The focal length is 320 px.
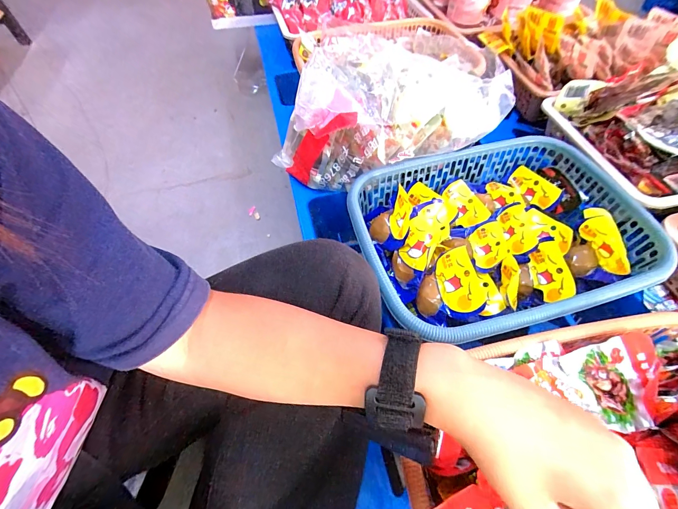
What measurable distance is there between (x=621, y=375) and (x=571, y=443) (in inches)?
6.84

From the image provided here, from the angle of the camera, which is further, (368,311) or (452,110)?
(452,110)

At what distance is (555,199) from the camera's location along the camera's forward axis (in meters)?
0.448

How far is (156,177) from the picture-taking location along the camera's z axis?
739 millimetres

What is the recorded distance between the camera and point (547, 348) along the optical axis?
29.0 centimetres

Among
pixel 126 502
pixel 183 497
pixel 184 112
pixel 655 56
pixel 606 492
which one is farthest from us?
pixel 184 112

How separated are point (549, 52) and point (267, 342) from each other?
77.0cm

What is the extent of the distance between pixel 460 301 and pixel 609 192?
0.878ft

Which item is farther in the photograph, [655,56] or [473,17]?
[473,17]

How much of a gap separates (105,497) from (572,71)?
0.923 meters

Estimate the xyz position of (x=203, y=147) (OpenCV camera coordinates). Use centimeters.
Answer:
(-35.2, -27.8, 82.2)

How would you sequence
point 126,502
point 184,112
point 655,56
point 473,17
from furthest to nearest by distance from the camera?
1. point 184,112
2. point 473,17
3. point 655,56
4. point 126,502

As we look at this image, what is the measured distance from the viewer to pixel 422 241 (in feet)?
1.229

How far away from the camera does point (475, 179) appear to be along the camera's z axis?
1.605ft

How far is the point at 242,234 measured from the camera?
651 mm

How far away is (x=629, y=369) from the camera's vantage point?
284 mm

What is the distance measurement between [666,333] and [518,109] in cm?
53.2

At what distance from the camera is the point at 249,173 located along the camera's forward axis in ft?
2.458

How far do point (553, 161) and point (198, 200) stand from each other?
671 millimetres

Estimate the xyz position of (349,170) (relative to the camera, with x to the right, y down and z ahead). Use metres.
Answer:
(0.016, -0.124, 0.471)

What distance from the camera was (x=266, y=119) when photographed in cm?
82.0

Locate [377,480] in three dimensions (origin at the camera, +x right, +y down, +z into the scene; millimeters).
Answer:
(39, 224, 315)

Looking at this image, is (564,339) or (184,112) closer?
(564,339)
